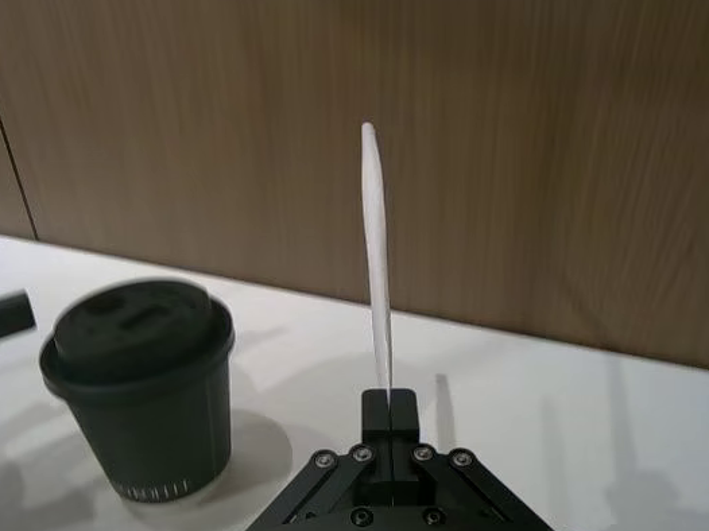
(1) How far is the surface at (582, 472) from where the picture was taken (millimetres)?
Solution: 258 mm
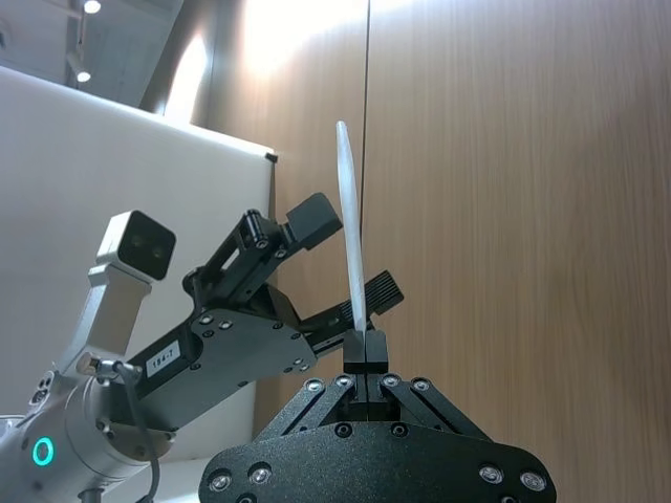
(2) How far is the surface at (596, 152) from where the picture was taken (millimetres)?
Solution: 373 mm
